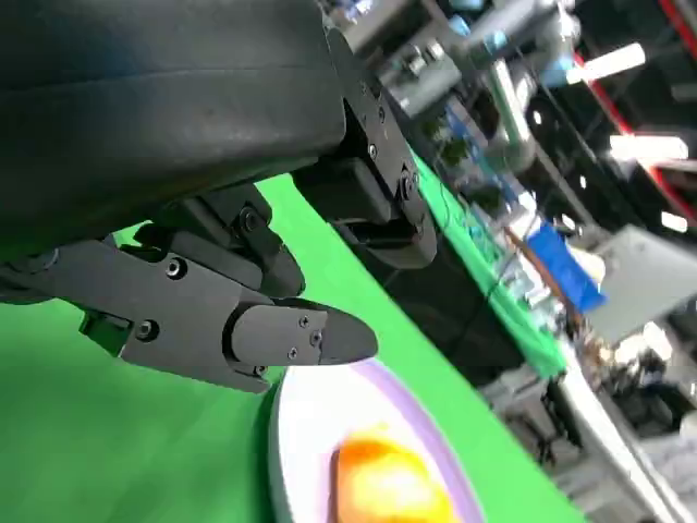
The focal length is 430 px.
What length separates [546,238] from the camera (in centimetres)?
107.4

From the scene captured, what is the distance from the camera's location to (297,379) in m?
0.248

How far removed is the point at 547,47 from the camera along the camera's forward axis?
160.0cm

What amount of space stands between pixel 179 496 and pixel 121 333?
0.117 meters

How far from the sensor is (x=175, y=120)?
0.061 m

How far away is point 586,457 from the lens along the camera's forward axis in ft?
3.686

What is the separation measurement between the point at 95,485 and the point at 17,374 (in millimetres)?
47

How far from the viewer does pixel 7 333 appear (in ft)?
0.503

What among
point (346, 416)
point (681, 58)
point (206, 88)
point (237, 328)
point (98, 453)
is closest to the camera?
point (206, 88)

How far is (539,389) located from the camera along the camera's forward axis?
1024mm

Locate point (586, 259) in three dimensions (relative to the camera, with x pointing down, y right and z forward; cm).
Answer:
(-0.8, 58.5, 107.6)

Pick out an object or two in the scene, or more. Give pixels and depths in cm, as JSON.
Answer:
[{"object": "bun", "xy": [387, 485], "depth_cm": 21.5}, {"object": "plate", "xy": [300, 436], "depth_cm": 23.3}]

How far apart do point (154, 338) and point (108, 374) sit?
0.376 feet

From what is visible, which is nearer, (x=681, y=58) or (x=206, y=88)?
(x=206, y=88)

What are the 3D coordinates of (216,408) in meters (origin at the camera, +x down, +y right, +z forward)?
(0.071, -0.068, 0.209)

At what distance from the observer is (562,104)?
544.2 centimetres

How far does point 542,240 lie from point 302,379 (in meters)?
0.972

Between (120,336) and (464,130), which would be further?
(464,130)
